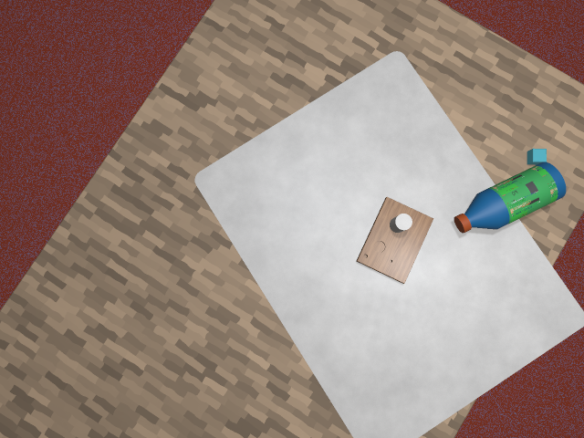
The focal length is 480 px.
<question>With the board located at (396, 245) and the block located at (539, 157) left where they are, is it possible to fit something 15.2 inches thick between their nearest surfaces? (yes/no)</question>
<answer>No</answer>
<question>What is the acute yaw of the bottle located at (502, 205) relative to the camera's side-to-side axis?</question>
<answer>Around 26°</answer>
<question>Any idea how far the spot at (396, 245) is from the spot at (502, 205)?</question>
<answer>Around 6.9 inches</answer>
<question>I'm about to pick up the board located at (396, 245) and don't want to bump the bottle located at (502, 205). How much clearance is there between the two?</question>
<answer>Around 1.2 inches</answer>
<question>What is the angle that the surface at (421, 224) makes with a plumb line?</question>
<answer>Around 90°</answer>
